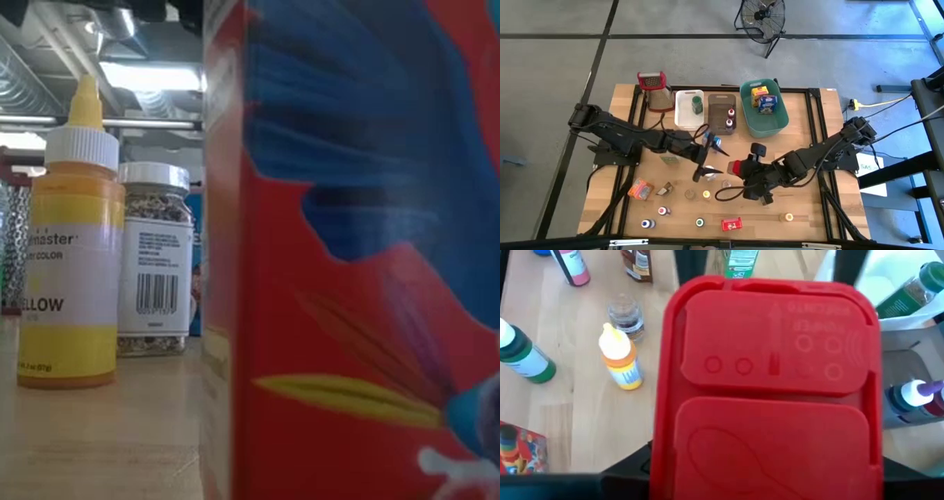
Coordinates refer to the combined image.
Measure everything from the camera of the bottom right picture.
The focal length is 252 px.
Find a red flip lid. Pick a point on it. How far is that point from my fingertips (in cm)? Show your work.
Where the fingertips would meet: pixel (747, 424), depth ≈ 10.9 cm
Red flip lid: pixel (768, 394), depth ≈ 5.3 cm
Forward = object depth − fingertip depth = 5.3 − 10.9 = -5.6 cm
Right of the fingertips ≈ -0.1 cm
Down from the fingertips ≈ -1.6 cm
Straight-line distance = √(forward² + right² + down²) = √((-5.6)² + (-0.1)² + (-1.6)²) = 5.8 cm
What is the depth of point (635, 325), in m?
0.321
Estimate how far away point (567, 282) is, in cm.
36.7
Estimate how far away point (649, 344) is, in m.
0.352
